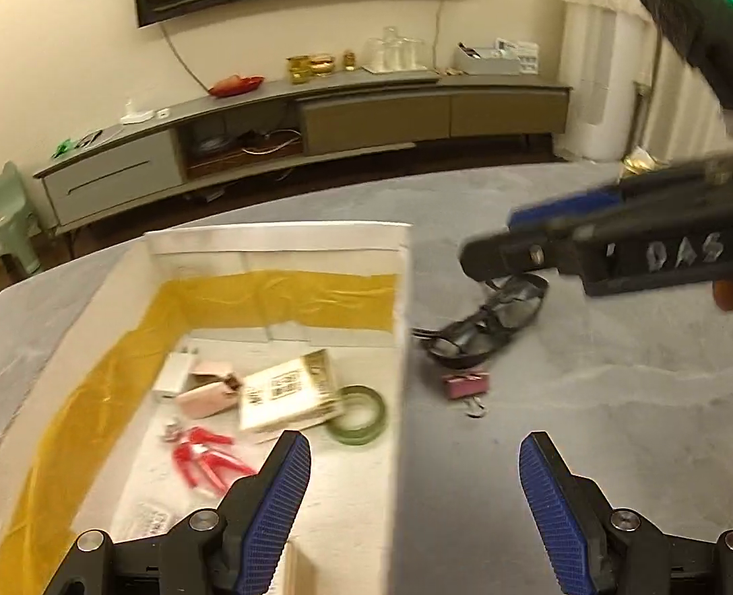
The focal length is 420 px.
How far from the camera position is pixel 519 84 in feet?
4.931

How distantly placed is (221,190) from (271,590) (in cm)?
175.3

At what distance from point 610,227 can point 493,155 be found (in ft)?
6.091

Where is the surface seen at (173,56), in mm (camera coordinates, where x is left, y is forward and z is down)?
(840, 1401, -1022)

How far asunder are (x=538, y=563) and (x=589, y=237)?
22.3 centimetres

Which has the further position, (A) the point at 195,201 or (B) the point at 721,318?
(A) the point at 195,201

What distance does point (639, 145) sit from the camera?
1655mm

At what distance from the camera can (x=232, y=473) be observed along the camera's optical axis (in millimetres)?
268

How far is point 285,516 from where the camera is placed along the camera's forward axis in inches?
3.62

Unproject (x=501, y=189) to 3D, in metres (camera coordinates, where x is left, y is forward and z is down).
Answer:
(-0.199, 0.585, -0.165)

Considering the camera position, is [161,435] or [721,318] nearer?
[161,435]

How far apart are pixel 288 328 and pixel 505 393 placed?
191 mm

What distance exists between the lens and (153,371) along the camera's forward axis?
0.323m

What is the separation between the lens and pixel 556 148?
1795 millimetres

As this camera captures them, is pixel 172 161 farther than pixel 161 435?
Yes

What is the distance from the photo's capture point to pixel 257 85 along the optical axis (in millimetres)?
1495

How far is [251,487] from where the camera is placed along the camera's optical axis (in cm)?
8.8

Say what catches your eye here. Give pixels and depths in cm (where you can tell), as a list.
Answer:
- white charger plug [175, 372]: 32.7 cm
- tissue pack [290, 392]: 28.6 cm
- small tin [286, 591]: 16.9 cm
- green tape roll [357, 423]: 29.2 cm
- pink stapler [209, 399]: 29.9 cm
- white cardboard box [392, 386]
